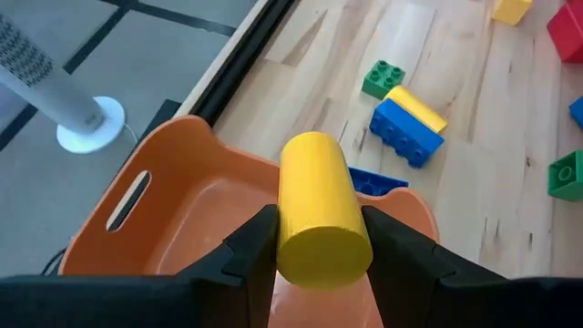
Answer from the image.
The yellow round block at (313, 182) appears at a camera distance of 96 millimetres.
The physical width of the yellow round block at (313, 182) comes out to 26 millimetres.
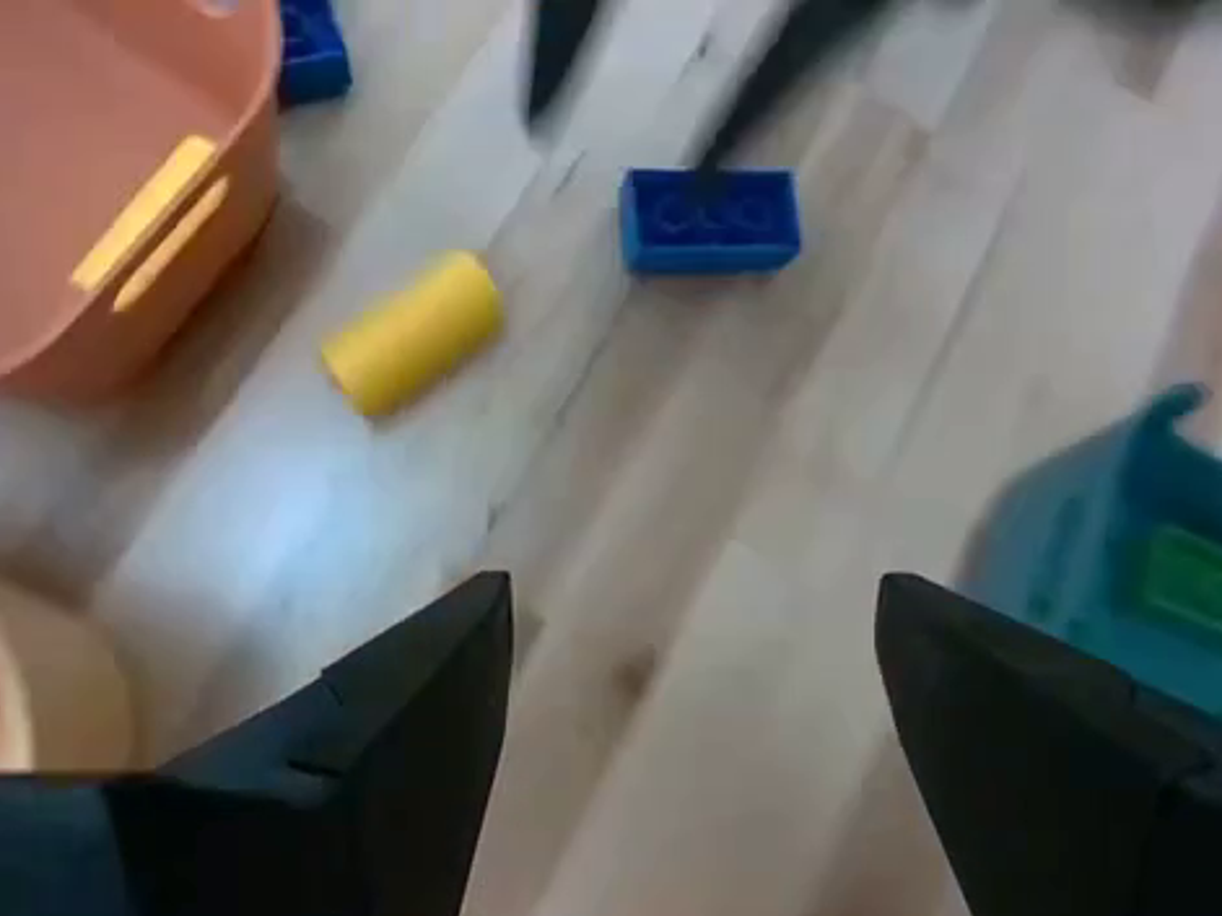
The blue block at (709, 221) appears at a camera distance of 313 millimetres.
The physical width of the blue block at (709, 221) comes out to 36 millimetres.
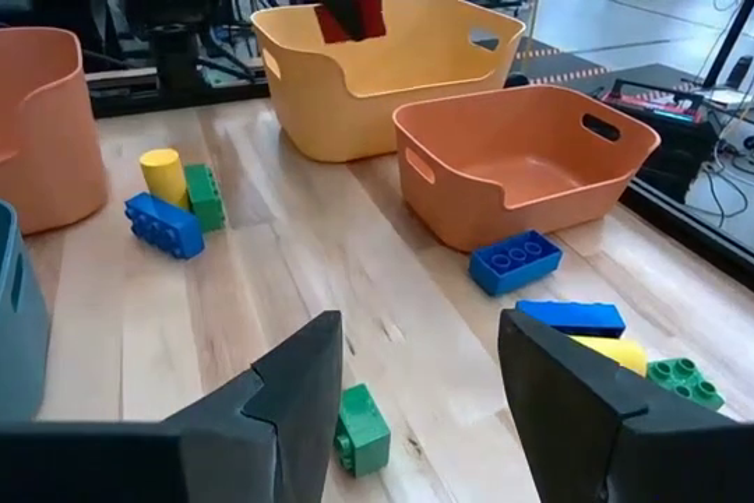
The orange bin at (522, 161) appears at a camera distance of 487 millimetres.
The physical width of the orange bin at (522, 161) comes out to 212 millimetres.
